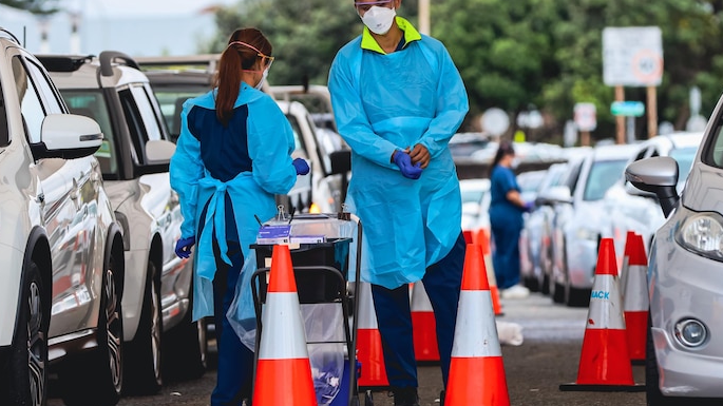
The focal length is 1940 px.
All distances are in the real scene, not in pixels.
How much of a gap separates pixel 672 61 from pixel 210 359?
56.8 meters

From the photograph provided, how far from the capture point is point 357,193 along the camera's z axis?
891 centimetres

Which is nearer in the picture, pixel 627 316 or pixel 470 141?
pixel 627 316

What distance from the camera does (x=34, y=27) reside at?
217ft

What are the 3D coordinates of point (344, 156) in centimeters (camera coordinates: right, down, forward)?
(-9, -24, 1007)

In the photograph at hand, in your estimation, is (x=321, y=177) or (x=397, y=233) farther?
(x=321, y=177)

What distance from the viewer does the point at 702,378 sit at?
7.35m

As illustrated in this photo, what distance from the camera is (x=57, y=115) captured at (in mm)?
8778

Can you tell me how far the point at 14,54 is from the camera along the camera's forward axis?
30.2ft

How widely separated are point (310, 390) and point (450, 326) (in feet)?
4.49

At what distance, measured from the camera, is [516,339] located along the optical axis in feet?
45.2

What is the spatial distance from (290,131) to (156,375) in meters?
2.80

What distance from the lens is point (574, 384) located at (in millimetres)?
10173

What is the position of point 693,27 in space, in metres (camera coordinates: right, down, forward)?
(11.67, -6.15, 67.84)

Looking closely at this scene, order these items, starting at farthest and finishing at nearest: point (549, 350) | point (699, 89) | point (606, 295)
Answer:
point (699, 89), point (549, 350), point (606, 295)

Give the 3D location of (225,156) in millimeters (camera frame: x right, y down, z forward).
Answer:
(-595, -203, 8470)

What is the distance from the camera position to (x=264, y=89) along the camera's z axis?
13722 mm

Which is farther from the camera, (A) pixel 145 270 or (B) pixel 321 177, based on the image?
(B) pixel 321 177

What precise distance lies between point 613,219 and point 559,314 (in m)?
2.16

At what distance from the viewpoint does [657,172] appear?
8.26m

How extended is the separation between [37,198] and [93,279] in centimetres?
126

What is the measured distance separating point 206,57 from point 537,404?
6.70m

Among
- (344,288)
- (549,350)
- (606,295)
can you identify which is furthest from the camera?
(549,350)
